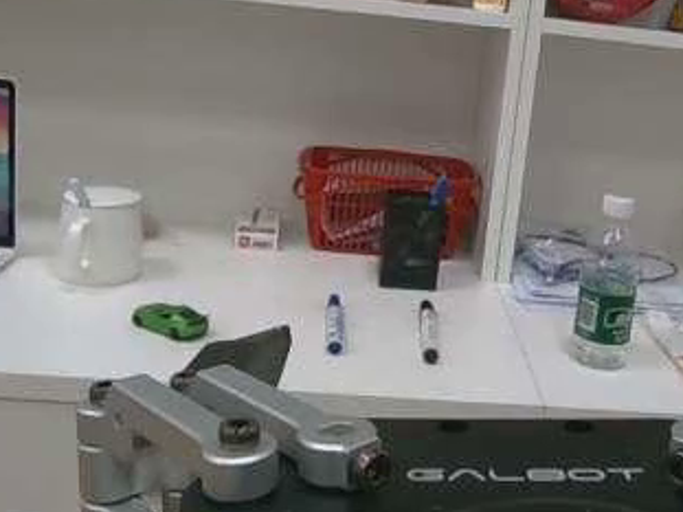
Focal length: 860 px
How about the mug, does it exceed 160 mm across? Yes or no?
no
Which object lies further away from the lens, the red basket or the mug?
the red basket
